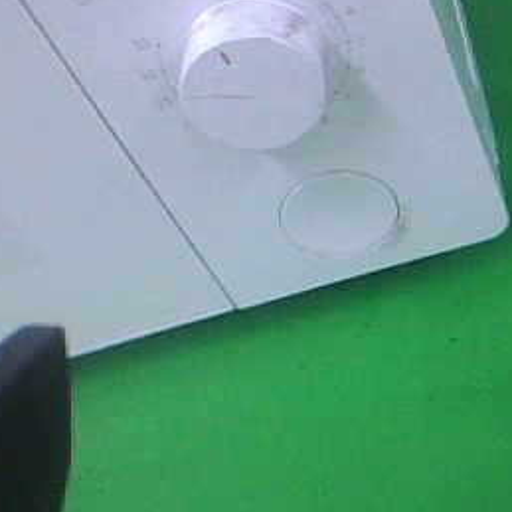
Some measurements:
Given the round button at (341, 214) and the dial at (252, 70), the farther one from the lens is the round button.
The camera sees the white microwave at (85, 42) at a depth of 10 inches.
Going straight from the round button at (341, 214) to the dial at (252, 70) covers 3 inches.
